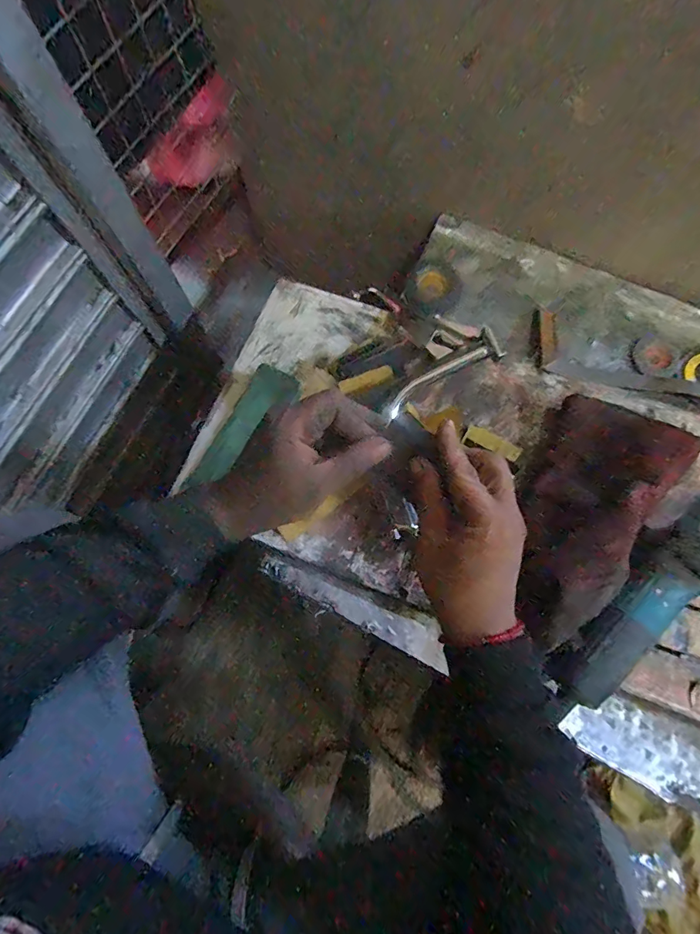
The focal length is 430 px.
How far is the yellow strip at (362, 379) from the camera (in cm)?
54.2
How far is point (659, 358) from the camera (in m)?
0.611
